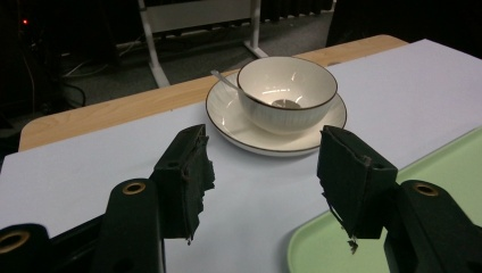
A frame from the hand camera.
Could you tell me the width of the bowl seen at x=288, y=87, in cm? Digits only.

10.7

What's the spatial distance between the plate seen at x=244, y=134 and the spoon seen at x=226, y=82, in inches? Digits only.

3.4

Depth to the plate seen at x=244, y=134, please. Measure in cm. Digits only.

30.8

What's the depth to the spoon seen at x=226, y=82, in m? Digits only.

0.345

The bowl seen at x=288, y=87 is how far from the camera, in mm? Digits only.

327

